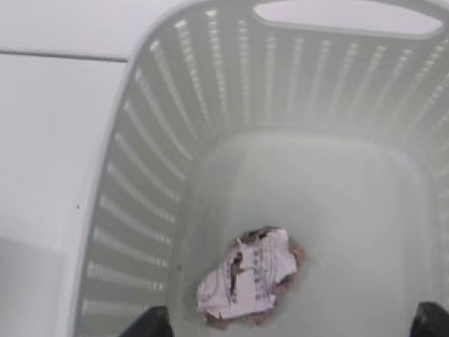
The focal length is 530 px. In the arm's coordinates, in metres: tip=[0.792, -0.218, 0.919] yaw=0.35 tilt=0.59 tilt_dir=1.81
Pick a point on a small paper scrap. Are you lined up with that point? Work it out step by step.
Small paper scrap: pixel (257, 267)
Where the gripper would land: (267, 306)
Error right in the image ≈ -0.004 m
Error up in the image ≈ 0.016 m
Image right, in the arm's axes = (cos(yaw), sin(yaw)) = (cos(0.35), sin(0.35)) = (0.939, 0.343)
Image up, in the arm's axes = (-sin(yaw), cos(yaw)) = (-0.343, 0.939)
Move = error right * image right + error up * image up = -0.004 * (0.939, 0.343) + 0.016 * (-0.343, 0.939) = (-0.009, 0.014) m
Goal = tip + move = (0.792, -0.218) + (-0.009, 0.014) = (0.783, -0.204) m
Length of the move = sqrt((-0.009)^2 + 0.014^2) = 0.017 m
Lined up (within 0.02 m)? 0.017 < 0.02, so yes
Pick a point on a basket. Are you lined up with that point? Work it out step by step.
Basket: pixel (406, 156)
Where the gripper would land: (267, 306)
Error right in the image ≈ 0.071 m
Error up in the image ≈ 0.073 m
Image right, in the arm's axes = (cos(yaw), sin(yaw)) = (cos(0.35), sin(0.35)) = (0.939, 0.343)
Image up, in the arm's axes = (-sin(yaw), cos(yaw)) = (-0.343, 0.939)
Move = error right * image right + error up * image up = 0.071 * (0.939, 0.343) + 0.073 * (-0.343, 0.939) = (0.042, 0.093) m
Goal = tip + move = (0.792, -0.218) + (0.042, 0.093) = (0.834, -0.125) m
Length of the move = sqrt(0.042^2 + 0.093^2) = 0.102 m
Lined up (within 0.02 m)? 0.102 >= 0.02, so no
